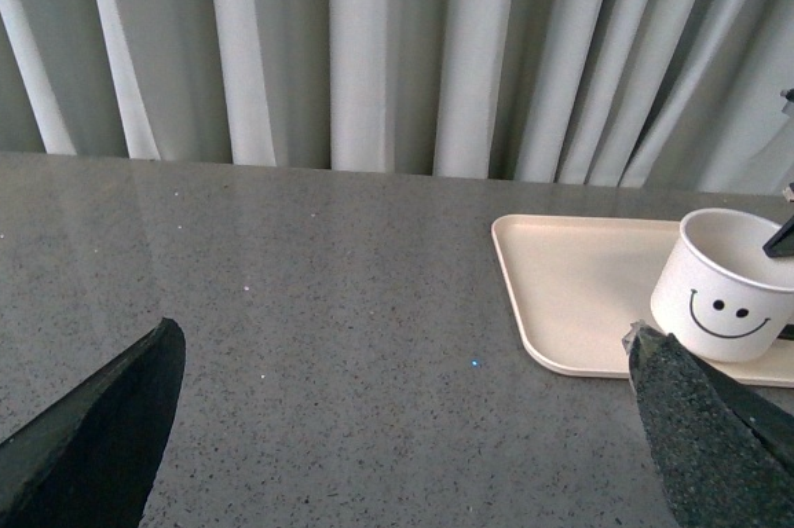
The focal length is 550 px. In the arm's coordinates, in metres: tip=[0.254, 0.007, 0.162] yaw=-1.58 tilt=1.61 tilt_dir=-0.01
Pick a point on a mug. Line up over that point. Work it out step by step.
Mug: at (721, 296)
Where the gripper would land: below the image
Error right in the image ≈ 0.257 m
Error up in the image ≈ 0.235 m
Image right, in the arm's axes = (cos(yaw), sin(yaw)) = (cos(-1.58), sin(-1.58)) = (-0.009, -1.000)
Image up, in the arm's axes = (-sin(yaw), cos(yaw)) = (1.000, -0.009)
Move = error right · image right + error up · image up = 0.257 · (-0.009, -1.000) + 0.235 · (1.000, -0.009) = (0.233, -0.259) m
New position = tip + move = (0.254, 0.007) + (0.233, -0.259) = (0.487, -0.252) m
Distance to move = √(0.233² + (-0.259)²) = 0.348 m
Lined up before moving (within 0.02 m)? 0.348 ≥ 0.02, so no
